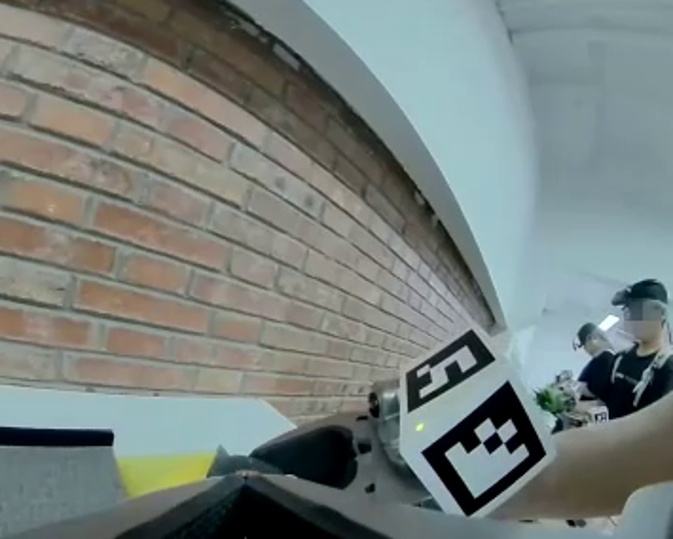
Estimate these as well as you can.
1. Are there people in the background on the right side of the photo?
Yes, there are.
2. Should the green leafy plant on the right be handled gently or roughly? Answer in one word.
Gently
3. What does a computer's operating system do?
It manages the computer's hardware and lets other programs run.
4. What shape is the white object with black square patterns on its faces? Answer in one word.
Cube
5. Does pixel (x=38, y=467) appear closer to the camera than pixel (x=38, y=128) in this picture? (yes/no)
yes
